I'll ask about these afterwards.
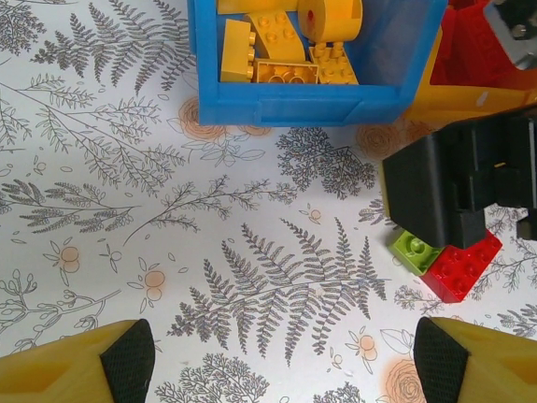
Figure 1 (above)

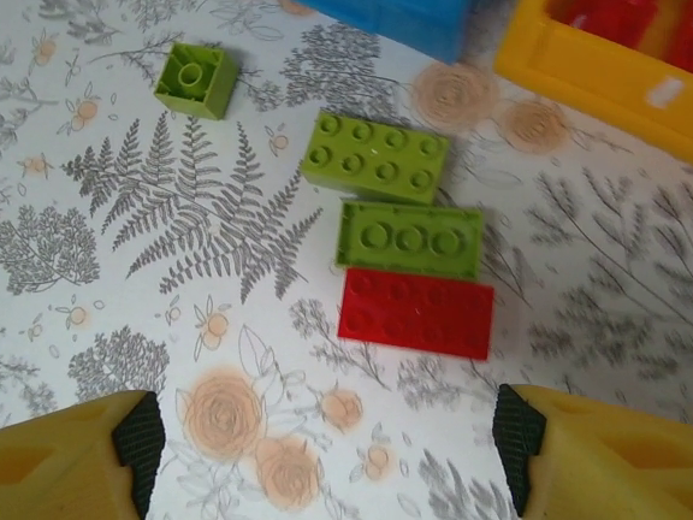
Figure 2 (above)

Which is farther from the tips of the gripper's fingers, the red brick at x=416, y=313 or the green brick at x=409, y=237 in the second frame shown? The green brick.
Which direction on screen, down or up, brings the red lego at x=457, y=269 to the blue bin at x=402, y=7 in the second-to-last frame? Up.
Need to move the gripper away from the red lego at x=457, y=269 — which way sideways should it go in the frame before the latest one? Left.
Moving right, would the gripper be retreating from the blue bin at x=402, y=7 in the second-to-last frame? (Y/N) N.
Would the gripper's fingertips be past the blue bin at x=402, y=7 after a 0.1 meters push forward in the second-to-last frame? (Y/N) N.
